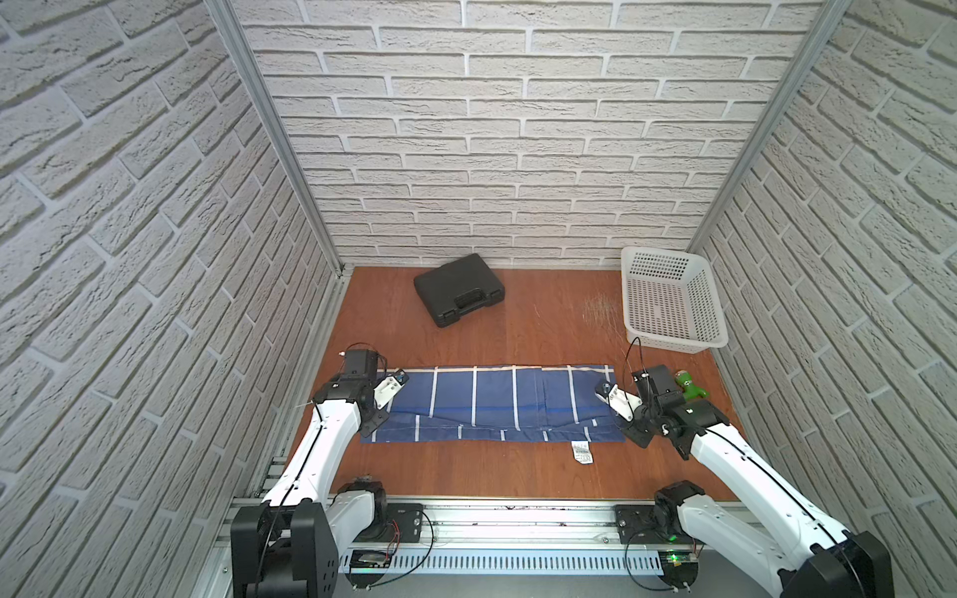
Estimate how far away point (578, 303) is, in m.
1.139
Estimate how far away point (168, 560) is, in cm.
62.3
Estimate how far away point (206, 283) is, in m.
0.689
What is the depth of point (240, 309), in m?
0.786
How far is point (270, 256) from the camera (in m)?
0.893
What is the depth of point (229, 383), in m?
0.755
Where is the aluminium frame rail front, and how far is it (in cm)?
(420, 528), 74.6 cm
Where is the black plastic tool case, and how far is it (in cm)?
(457, 287), 113.2 cm
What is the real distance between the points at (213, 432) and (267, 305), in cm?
30.2
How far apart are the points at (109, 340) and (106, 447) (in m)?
0.153
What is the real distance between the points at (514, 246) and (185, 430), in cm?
93.6
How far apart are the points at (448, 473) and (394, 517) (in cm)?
13.9
